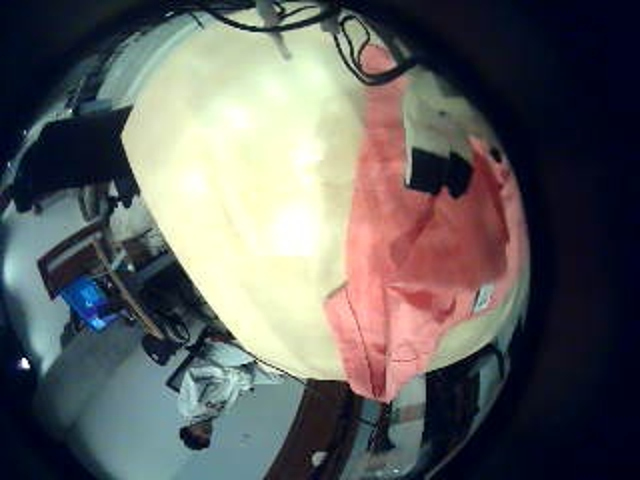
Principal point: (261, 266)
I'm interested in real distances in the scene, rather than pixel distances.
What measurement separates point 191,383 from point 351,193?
1.218 meters

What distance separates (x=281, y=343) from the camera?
11.72 inches

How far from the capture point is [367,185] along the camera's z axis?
0.309 feet

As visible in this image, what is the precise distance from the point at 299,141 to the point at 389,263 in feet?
0.447

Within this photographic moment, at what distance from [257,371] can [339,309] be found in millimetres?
1008

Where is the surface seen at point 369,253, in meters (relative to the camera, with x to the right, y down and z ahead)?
(0.102, -0.012, 0.123)

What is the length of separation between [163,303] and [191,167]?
6.664 ft

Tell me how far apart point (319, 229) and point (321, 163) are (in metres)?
0.065

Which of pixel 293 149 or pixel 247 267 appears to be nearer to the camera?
pixel 293 149

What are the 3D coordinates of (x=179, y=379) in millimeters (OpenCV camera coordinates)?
(-746, 1023, 1034)

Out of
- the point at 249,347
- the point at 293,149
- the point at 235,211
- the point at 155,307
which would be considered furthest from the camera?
the point at 155,307

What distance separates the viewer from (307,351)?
0.276 metres

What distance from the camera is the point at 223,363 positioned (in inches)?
34.36

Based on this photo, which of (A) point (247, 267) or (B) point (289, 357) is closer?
(A) point (247, 267)

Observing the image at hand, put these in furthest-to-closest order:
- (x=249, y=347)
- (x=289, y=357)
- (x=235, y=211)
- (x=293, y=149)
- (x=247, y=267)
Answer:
1. (x=249, y=347)
2. (x=289, y=357)
3. (x=247, y=267)
4. (x=235, y=211)
5. (x=293, y=149)

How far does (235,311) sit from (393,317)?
270mm

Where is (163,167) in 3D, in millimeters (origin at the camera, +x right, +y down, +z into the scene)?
(-159, -161, 185)

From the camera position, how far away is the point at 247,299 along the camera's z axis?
26.2 cm

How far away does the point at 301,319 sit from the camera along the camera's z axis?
0.231 m

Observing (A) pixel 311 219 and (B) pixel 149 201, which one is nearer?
(A) pixel 311 219

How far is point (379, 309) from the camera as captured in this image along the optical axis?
0.404ft

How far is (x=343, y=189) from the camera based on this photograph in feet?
0.387

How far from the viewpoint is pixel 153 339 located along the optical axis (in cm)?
126.9
